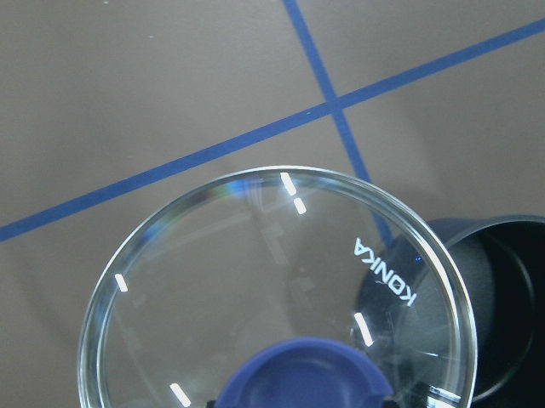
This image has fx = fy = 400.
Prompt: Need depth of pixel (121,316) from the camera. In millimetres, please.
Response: Maybe 213mm.

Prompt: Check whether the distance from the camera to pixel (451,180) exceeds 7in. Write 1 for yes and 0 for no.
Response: 1

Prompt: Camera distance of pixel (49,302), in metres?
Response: The depth is 0.294m.

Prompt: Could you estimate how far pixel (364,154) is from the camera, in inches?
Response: Estimated at 12.8in.

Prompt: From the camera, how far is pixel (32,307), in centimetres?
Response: About 29.2cm.

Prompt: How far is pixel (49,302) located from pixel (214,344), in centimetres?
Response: Around 14.9cm, point to point.

